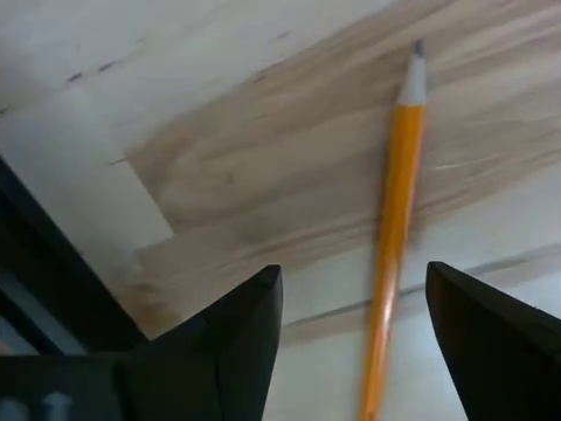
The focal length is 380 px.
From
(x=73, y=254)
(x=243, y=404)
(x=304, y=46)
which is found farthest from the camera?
(x=73, y=254)

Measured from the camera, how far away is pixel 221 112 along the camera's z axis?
107 millimetres

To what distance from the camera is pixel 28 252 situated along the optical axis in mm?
114

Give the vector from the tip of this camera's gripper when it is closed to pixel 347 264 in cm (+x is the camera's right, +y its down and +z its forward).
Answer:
(0.2, -0.1, 2.2)

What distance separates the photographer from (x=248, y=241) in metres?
0.128

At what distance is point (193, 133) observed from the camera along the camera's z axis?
11.1cm

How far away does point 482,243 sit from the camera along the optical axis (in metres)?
0.123

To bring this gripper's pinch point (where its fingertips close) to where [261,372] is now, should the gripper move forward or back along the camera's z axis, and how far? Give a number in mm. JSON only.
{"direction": "back", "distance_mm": 25}

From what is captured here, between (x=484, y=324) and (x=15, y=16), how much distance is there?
0.129 m

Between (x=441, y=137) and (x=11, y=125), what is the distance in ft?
0.400

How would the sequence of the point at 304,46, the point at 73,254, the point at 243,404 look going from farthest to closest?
the point at 73,254, the point at 304,46, the point at 243,404

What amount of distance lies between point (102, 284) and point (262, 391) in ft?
0.247

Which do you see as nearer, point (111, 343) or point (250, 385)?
point (250, 385)

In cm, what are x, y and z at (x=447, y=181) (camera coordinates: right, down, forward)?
(5.2, -0.9, 11.3)

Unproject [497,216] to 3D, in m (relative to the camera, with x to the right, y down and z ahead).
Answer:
(0.071, 0.002, 0.117)

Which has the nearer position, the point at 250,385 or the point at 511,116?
the point at 250,385

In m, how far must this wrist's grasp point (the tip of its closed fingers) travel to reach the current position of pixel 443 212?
0.039

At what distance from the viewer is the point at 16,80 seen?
107mm

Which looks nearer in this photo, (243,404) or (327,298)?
(243,404)

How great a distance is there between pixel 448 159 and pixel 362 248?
0.039 metres

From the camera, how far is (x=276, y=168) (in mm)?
114

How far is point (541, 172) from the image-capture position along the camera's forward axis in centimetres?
10.9

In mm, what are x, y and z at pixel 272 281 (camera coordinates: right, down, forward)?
(-2, 17, 94)

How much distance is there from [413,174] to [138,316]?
0.112 meters

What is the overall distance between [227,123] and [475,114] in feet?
0.229

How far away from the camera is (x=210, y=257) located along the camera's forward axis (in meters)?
0.132

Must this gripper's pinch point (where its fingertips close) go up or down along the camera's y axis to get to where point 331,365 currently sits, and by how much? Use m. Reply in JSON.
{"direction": "down", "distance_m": 0.045}
